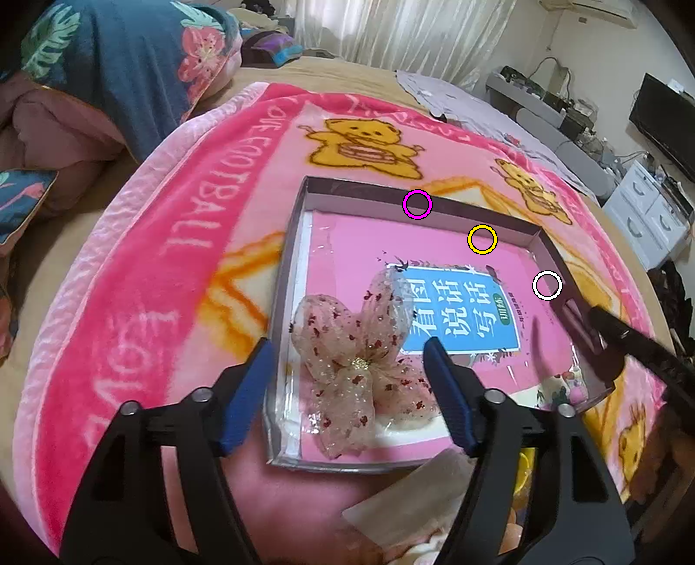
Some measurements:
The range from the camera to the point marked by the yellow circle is 28.7 centimetres.
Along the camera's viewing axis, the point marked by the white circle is 26.3 centimetres out.
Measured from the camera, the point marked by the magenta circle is 26.2 centimetres away.
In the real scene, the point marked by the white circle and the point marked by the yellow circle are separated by 10.7 centimetres, point to point.
